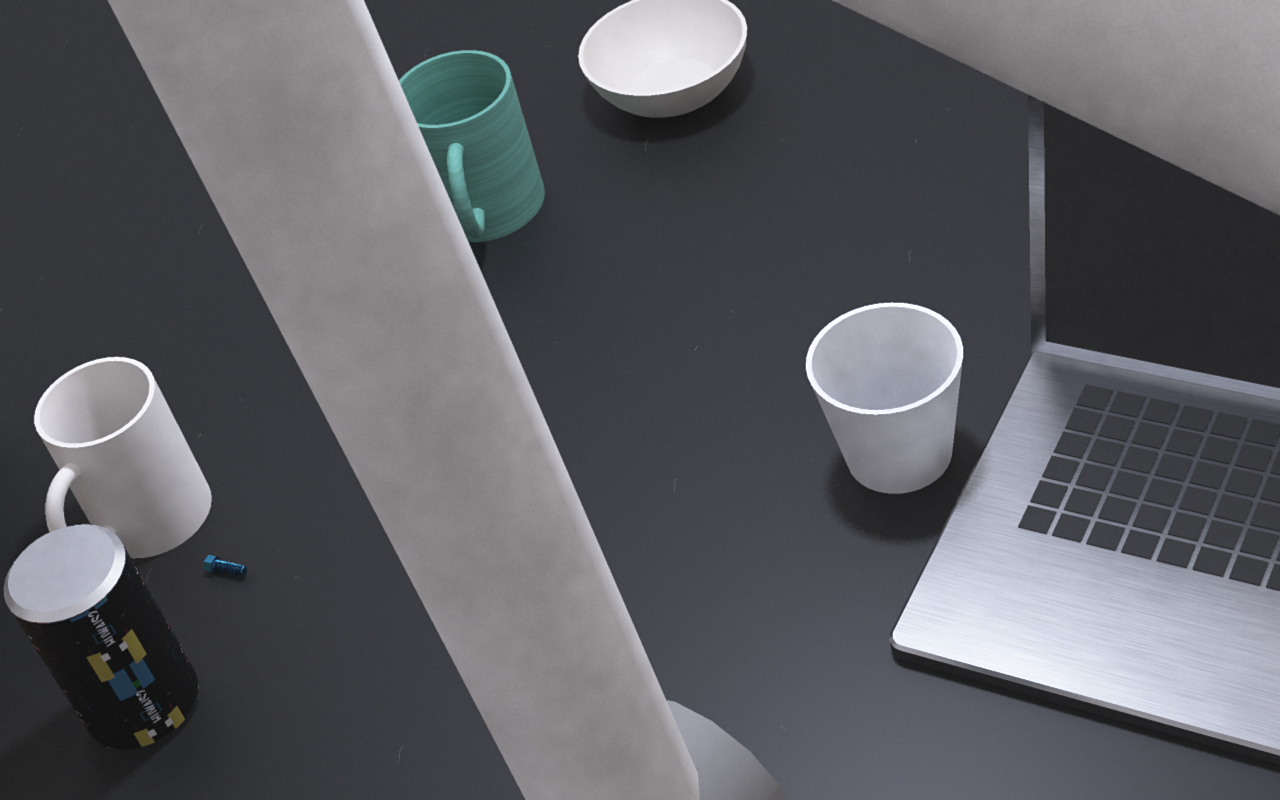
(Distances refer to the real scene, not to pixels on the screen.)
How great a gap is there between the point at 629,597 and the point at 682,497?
0.249 feet

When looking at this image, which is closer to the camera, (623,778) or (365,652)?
(623,778)

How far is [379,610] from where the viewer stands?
1.198m

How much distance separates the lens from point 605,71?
1.484 meters

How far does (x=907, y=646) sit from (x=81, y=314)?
652 millimetres

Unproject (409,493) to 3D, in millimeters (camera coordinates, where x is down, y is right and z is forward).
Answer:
(32, -79, 725)

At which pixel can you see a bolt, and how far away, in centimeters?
[223,566], 123.7 centimeters

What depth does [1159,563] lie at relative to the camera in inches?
43.28

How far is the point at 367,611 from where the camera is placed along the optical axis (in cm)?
119.9

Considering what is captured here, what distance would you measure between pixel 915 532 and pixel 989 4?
72.0cm

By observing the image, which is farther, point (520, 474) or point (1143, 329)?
point (1143, 329)

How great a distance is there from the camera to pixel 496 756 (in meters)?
1.111

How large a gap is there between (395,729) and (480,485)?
44.4 cm

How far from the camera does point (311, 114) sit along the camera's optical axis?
62.7cm

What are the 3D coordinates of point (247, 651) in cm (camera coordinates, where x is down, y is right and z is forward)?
(14.3, -22.3, 119.6)

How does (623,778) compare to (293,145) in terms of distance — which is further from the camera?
(623,778)

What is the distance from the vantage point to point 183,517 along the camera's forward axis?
125.8 cm

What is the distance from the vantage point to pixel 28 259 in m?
1.494

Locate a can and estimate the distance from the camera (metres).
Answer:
(102,636), 1.094 metres
